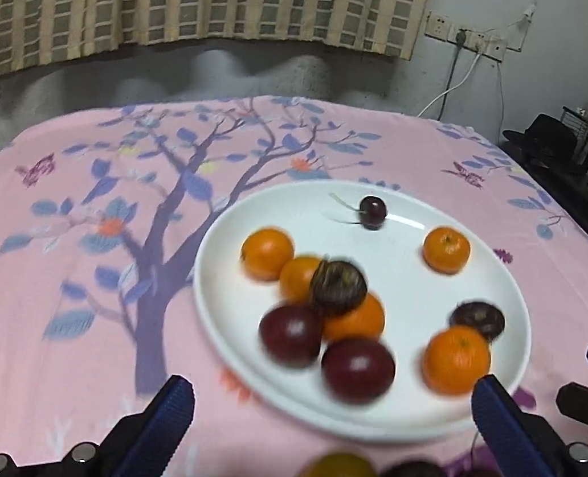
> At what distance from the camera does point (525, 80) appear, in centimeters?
105.2cm
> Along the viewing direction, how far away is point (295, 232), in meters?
0.313m
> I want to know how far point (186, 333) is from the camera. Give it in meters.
0.219m
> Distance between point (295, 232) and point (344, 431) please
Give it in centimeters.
19.2cm
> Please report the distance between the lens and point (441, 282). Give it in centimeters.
29.1cm
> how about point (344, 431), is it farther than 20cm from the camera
no
